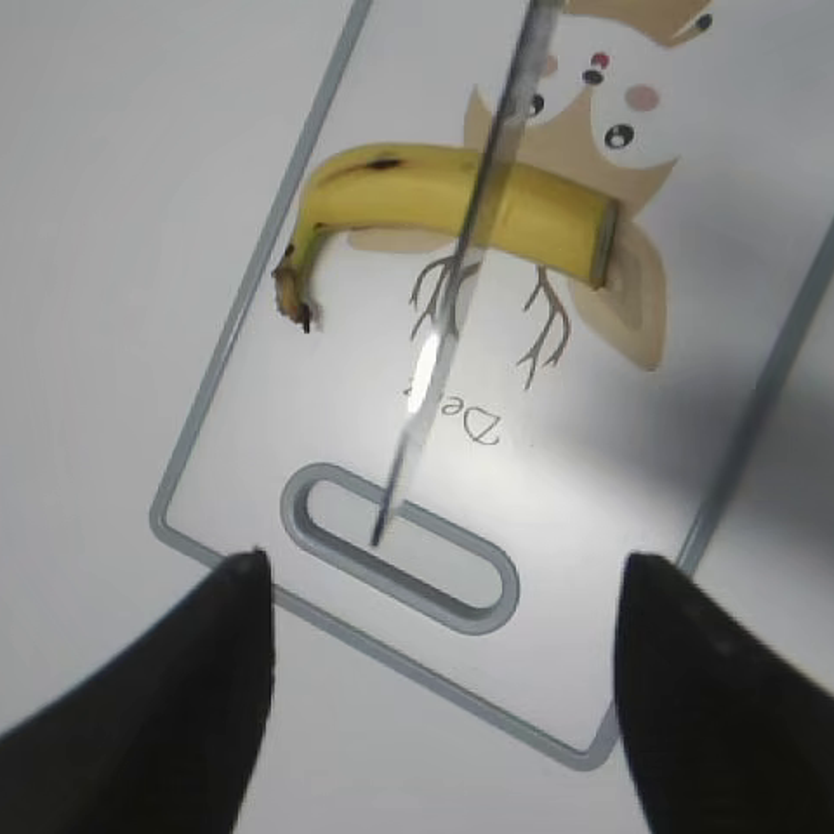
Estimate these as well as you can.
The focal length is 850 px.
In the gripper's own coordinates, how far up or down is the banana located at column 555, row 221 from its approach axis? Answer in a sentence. It's 2.0 cm up in the gripper's frame.
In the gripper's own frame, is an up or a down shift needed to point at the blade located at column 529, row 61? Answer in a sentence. It's up.
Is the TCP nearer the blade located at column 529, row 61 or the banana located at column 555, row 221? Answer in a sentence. The banana, it's closer.
